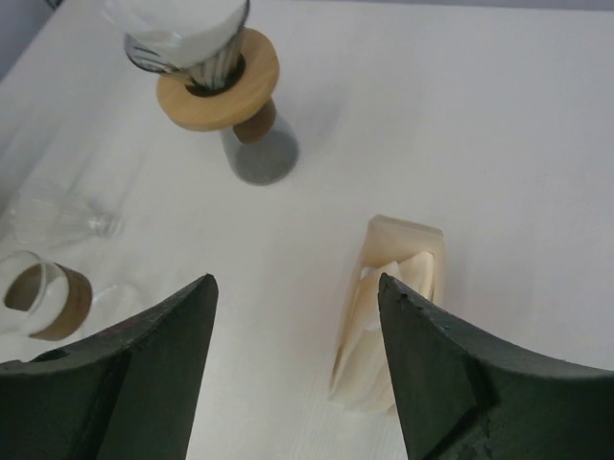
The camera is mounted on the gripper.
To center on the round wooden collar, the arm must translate left.
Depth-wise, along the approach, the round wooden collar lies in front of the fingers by 213 mm.
